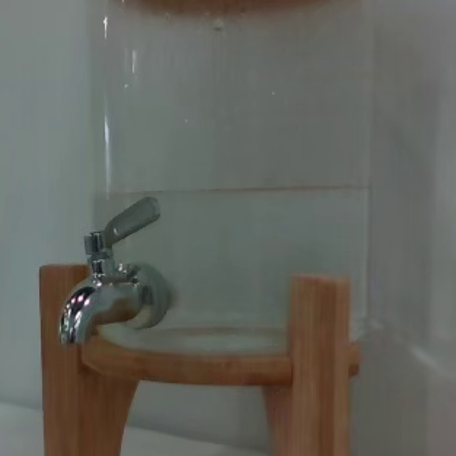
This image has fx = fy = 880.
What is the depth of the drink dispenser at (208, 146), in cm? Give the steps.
True span ≈ 14.1 cm
Opposite edges: (95, 143), (367, 151)
Apparent span = √((367 - 95)² + (151 - 143)²) = 272 px
Distance from the camera = focal length · true span / apparent span = 880 · 14.1 / 272 = 45.6 cm
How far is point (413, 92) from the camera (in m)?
0.537
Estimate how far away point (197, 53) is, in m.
0.424
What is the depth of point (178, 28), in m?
0.425
